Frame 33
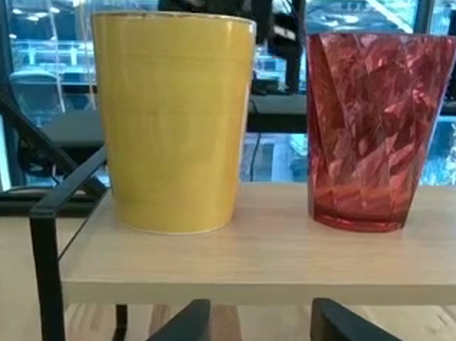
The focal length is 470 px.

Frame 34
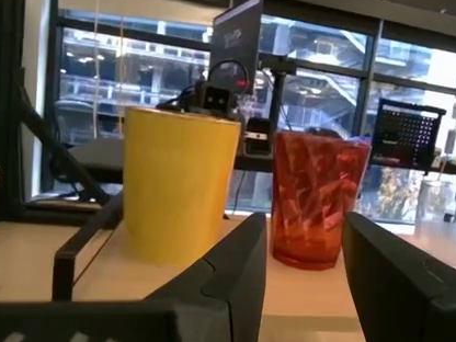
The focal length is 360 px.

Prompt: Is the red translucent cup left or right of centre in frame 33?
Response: right

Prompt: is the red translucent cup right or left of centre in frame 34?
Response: right

